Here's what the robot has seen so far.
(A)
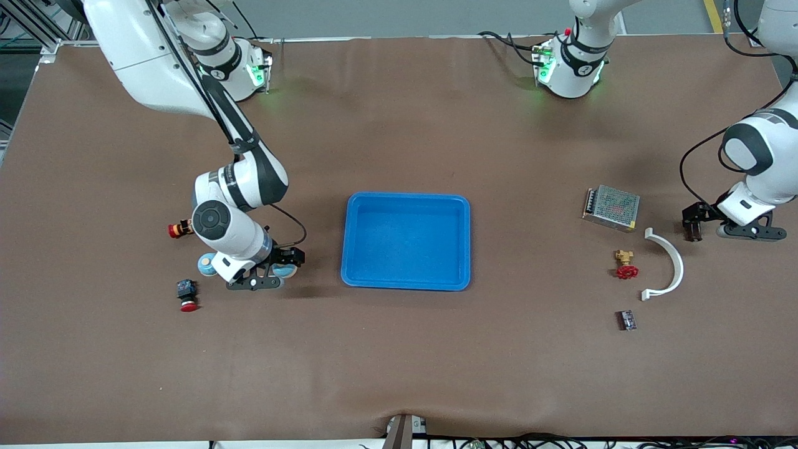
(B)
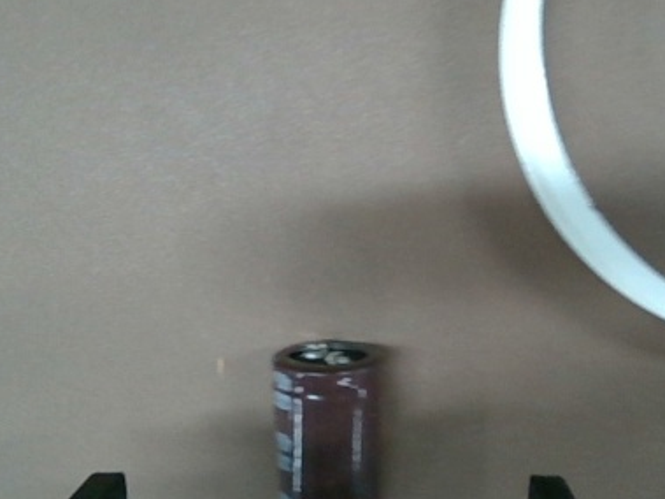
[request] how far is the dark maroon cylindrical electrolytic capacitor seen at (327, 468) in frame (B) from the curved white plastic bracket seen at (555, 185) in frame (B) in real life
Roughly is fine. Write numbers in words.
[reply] Nine centimetres
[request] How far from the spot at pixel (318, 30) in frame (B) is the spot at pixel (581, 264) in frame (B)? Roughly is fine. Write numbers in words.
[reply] Ten centimetres
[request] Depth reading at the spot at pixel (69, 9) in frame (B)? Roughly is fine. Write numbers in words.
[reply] Twenty centimetres
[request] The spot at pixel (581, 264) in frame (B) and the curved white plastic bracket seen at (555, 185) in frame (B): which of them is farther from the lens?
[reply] The spot at pixel (581, 264) in frame (B)
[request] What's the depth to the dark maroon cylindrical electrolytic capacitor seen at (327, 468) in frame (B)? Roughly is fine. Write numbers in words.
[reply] Eighteen centimetres
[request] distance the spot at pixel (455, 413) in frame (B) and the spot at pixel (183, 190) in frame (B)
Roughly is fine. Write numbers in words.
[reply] Ten centimetres
